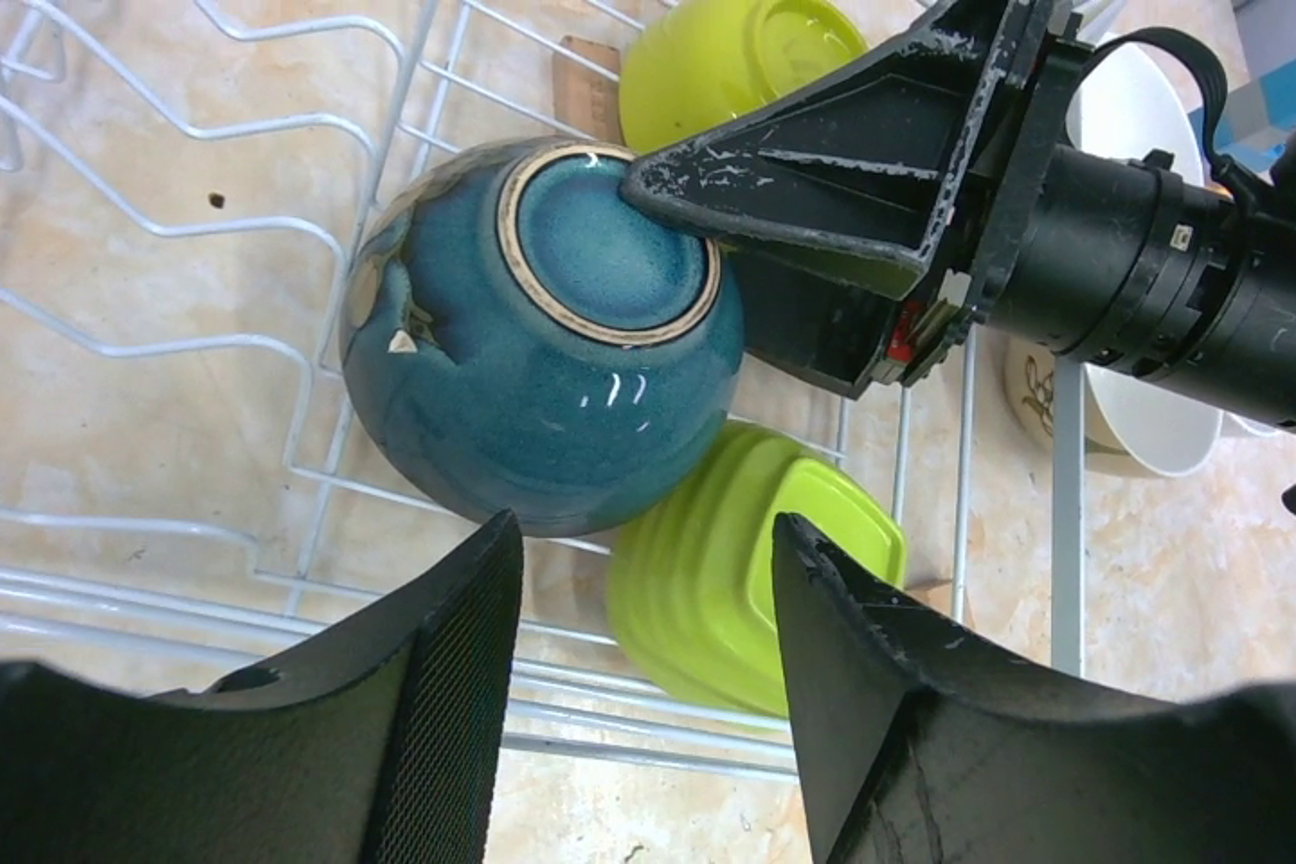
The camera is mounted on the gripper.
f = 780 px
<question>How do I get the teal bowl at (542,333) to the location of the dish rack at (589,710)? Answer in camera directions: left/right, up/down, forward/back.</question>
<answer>4 millimeters to the right; 123 millimeters down; 96 millimeters forward</answer>
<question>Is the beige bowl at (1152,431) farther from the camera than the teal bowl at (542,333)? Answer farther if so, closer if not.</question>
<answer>farther</answer>
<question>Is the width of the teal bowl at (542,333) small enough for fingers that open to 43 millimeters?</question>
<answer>nope</answer>
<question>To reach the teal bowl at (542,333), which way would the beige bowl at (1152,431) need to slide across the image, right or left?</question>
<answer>left</answer>
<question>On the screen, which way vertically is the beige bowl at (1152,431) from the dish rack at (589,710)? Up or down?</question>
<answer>up</answer>
